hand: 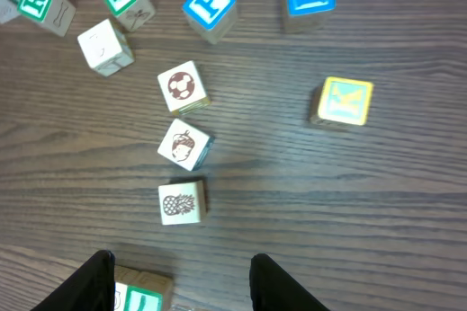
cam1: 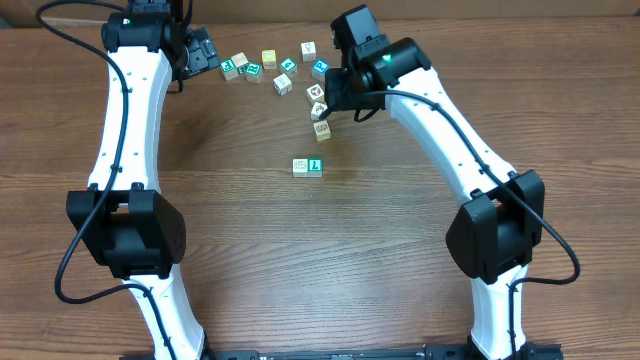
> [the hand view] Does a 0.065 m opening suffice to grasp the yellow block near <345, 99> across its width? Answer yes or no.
yes
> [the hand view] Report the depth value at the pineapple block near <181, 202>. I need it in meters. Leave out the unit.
0.220
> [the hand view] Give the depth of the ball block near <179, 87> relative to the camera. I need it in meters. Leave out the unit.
0.221
